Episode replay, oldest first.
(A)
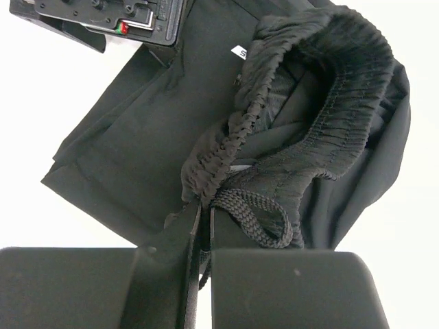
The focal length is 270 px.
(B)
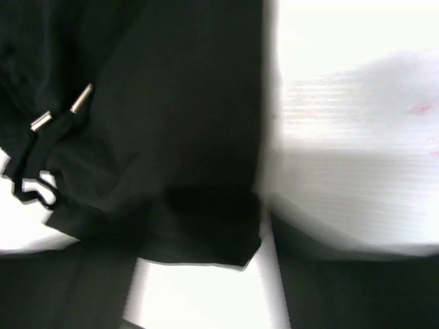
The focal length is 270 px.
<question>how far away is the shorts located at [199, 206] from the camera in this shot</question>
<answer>15.8 cm</answer>
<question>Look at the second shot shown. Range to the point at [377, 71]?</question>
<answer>11.5 cm</answer>
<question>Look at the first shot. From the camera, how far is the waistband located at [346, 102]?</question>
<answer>18.1 cm</answer>
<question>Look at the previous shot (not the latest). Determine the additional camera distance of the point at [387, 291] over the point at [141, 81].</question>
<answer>6.3 cm</answer>
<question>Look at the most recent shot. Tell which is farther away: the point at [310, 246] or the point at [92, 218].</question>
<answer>the point at [92, 218]</answer>
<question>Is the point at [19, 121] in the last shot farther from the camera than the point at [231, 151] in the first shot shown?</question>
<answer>yes</answer>
